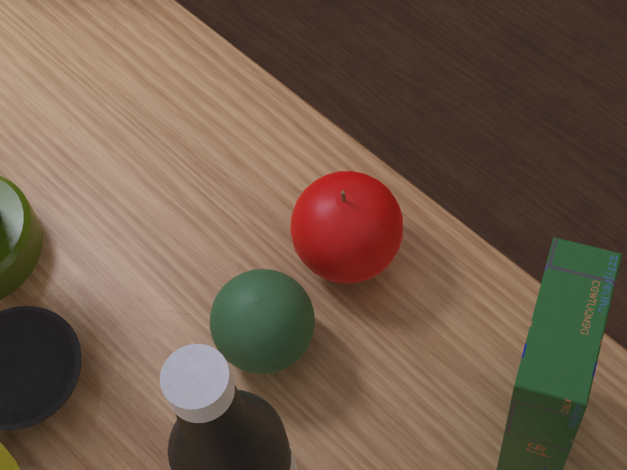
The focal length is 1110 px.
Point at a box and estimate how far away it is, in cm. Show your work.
Location: (559, 356)
Endpoints: (523, 352), (595, 370)
Size in pixels = √((595 - 523)² + (370 - 352)²) = 74 px
Actual size ≈ 3.4 cm
Depth = focal length · actual size / size in pixels = 1110 · 3.4 / 74 = 51.0 cm
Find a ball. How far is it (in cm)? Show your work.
Location: (262, 321)
Endpoints: (225, 284), (299, 358)
Size in pixels = √((299 - 225)² + (358 - 284)²) = 105 px
Actual size ≈ 6.5 cm
Depth = focal length · actual size / size in pixels = 1110 · 6.5 / 105 = 68.7 cm
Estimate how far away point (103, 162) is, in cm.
81.0
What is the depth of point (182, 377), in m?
0.472
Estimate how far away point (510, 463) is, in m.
0.614
